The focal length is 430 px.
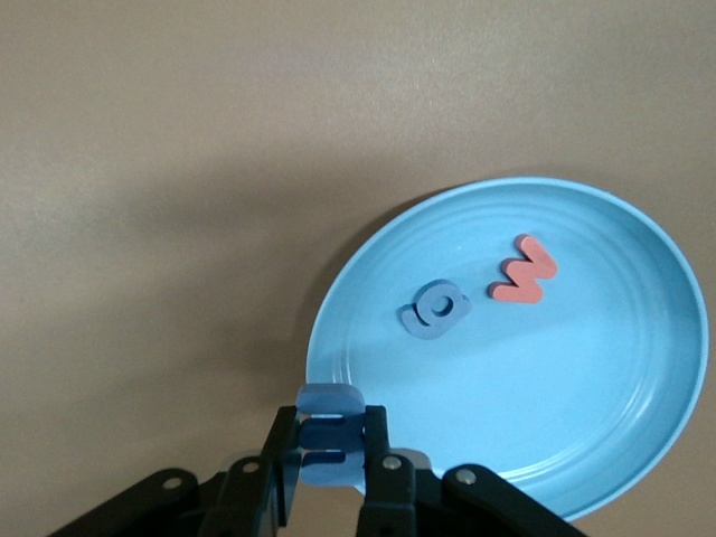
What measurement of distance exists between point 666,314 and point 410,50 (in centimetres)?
17.8

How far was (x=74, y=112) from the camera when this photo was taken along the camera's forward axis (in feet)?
0.66

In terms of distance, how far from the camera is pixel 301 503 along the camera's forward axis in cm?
26.5

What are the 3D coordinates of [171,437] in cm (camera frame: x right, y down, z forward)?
(-11.0, 9.8, 25.0)

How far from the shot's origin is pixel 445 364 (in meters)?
0.23

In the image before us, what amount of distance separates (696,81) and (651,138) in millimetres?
30

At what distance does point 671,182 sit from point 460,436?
6.73 inches

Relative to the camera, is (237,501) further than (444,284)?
No

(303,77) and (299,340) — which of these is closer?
(303,77)

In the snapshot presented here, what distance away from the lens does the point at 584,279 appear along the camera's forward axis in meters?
0.22

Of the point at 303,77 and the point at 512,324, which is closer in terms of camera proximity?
the point at 303,77

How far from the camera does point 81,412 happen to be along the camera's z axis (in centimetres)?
24.5

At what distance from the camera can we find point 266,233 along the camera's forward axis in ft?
0.71

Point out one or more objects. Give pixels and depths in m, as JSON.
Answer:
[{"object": "blue letter", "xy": [329, 431], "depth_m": 0.146}, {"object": "blue plate", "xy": [627, 437], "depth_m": 0.232}]

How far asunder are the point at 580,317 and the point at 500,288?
4.8 centimetres

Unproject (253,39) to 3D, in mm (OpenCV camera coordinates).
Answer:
(-48, -103, 192)

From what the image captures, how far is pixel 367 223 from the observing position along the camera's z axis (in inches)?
8.49

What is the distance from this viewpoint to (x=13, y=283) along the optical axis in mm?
223
